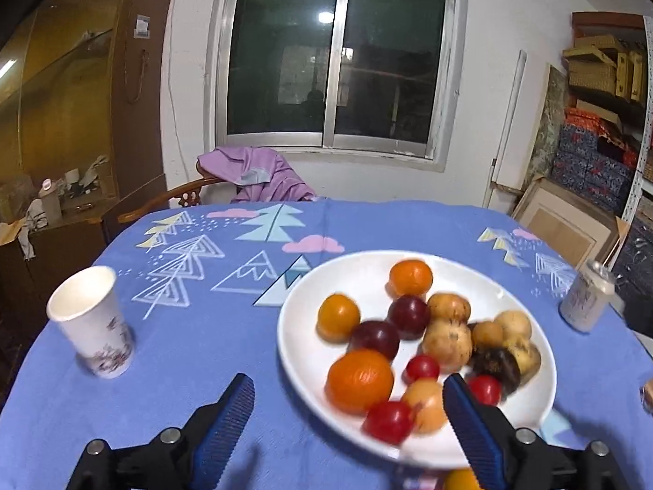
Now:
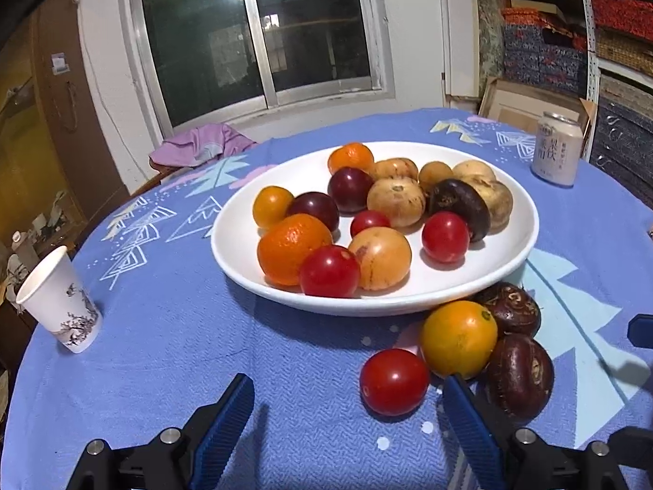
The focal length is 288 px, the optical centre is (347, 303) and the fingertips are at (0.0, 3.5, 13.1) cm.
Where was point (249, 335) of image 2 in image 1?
[302, 441]
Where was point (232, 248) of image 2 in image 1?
[295, 348]
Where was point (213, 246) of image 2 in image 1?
[280, 341]
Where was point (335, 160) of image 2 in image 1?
[399, 276]
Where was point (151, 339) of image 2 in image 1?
[183, 400]
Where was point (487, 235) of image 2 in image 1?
[511, 395]
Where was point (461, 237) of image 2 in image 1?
[494, 403]
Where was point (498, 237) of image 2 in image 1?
[519, 397]
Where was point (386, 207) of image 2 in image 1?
[441, 355]
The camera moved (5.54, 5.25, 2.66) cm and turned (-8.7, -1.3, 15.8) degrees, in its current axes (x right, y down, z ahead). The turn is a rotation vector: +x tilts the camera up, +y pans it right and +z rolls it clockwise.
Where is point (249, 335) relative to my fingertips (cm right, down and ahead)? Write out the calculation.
Same point in image 1: (302, 441)
Lens distortion: noticeable, but triangulation still works here
Without the rotation = (302, 441) rotated by (8.7, 1.3, -15.8) degrees = (342, 396)
Parallax in x = 342 − 249 = 93 px
Pixels from centre = 342 − 347 = -5 px
Depth = (focal length × move right − pixels from centre × move ahead) ÷ parallax = (288 × 5.54 − (-5) × 2.66) ÷ 93 = (1595.52 − (-13.3)) ÷ 93 = 1608.82 ÷ 93 = 17.3 cm
Right of the camera ≈ -6.2 cm
Down from the camera ≈ 2.0 cm
Offset = (right, down, depth) − fingertips = (-6.2, 2.0, 17.3) − (0.0, 3.5, 13.1) = (-6.2, -1.5, 4.2) cm
If I closed now, would that point be between the fingertips? no
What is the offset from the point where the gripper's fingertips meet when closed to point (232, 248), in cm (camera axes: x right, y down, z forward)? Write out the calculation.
Same point in image 1: (295, 348)
Lens distortion: too large to triangulate
Depth by eye ≈ 19.3 cm
Right of the camera ≈ -8.3 cm
Down from the camera ≈ -3.9 cm
Offset = (right, down, depth) − fingertips = (-8.3, -3.9, 19.3) − (0.0, 3.5, 13.1) = (-8.3, -7.4, 6.2) cm
If I closed now, would that point be between the fingertips? no
